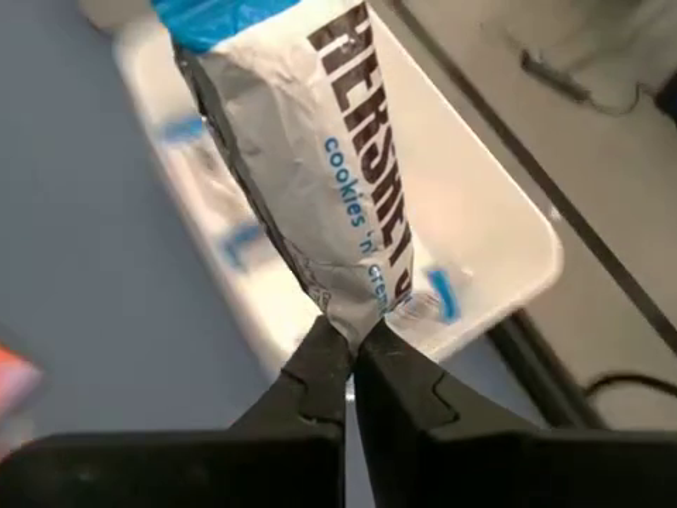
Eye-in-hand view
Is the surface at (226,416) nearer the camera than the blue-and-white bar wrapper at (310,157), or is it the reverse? I'd say the blue-and-white bar wrapper at (310,157).
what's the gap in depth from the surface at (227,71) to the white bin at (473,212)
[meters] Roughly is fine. Something like 0.19m.
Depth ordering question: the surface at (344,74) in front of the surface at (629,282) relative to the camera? yes
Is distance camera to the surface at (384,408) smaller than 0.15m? yes
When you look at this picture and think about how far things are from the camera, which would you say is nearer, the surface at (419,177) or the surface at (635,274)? I'd say the surface at (419,177).
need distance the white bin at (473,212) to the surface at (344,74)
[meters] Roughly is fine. I'd say 0.20m.
